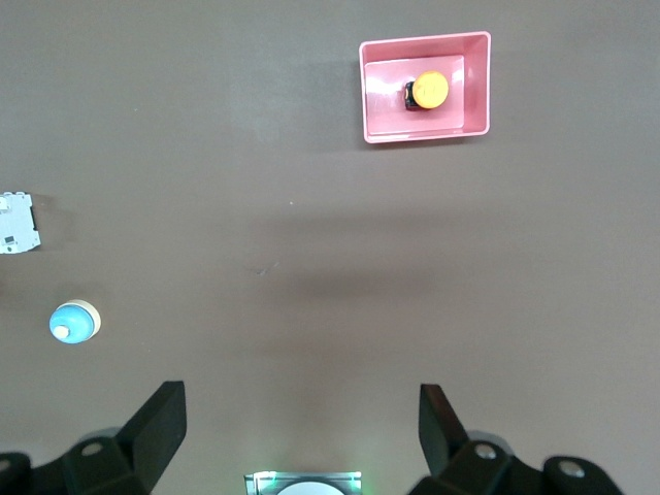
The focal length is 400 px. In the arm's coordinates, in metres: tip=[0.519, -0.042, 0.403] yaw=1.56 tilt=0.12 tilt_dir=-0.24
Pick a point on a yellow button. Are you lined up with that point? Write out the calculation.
Yellow button: pixel (431, 87)
Spot straight below the gripper: (329, 224)
Offset right in the image ≈ 0.116 m
Offset up in the image ≈ 0.167 m
Image right, in the arm's axes = (cos(yaw), sin(yaw)) = (cos(1.56), sin(1.56)) = (0.011, 1.000)
Image up, in the arm's axes = (-sin(yaw), cos(yaw)) = (-1.000, 0.011)
Move = offset right × image right + offset up × image up = 0.116 × (0.011, 1.000) + 0.167 × (-1.000, 0.011) = (-0.166, 0.118) m
New position = tip + move = (0.519, -0.042) + (-0.166, 0.118) = (0.353, 0.076) m
Length of the move = √((-0.166)² + 0.118²) = 0.204 m
Lined up (within 0.02 m)? 0.204 ≥ 0.02, so no
